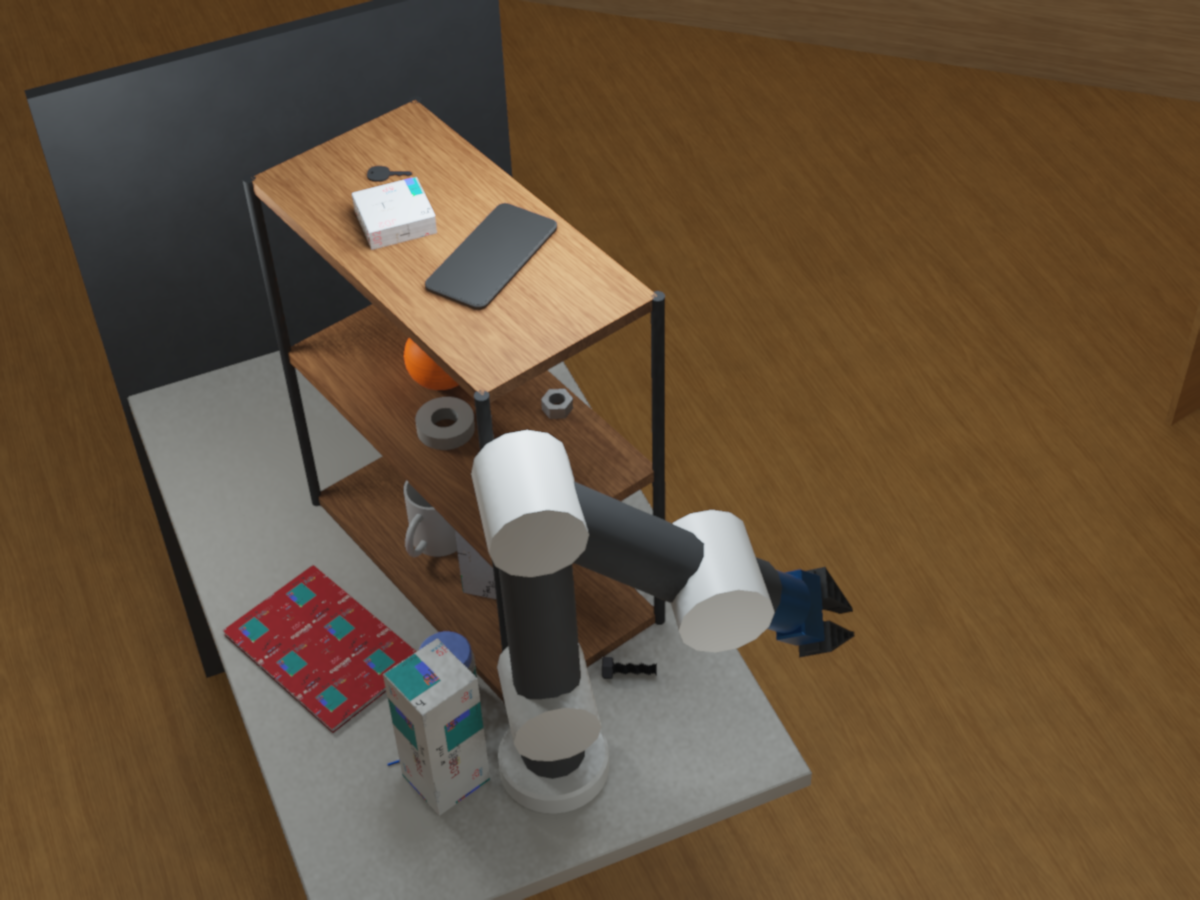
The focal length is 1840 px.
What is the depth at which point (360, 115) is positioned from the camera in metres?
2.438

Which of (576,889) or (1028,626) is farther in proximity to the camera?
(1028,626)

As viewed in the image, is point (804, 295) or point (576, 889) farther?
point (804, 295)

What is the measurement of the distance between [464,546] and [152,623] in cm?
111.3

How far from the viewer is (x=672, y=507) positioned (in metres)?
3.320

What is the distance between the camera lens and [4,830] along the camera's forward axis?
114.08 inches

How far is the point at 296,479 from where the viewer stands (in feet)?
8.161

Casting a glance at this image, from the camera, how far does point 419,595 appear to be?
7.624ft

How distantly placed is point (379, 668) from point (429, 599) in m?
0.115

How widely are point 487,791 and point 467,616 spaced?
0.248 m

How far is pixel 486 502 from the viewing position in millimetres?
1790

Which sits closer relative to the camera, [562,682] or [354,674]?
[562,682]

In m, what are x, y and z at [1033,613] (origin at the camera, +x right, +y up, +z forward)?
(0.738, -0.278, 3.135)

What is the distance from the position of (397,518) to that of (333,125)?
526 millimetres

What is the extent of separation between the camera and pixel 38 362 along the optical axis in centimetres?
362.3

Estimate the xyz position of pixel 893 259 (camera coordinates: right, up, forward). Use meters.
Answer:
(0.600, 0.389, 3.763)

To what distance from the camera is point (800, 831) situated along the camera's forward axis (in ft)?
9.376

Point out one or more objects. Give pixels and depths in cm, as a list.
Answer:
- box [438,726]: 201.0 cm
- phone [491,256]: 194.5 cm
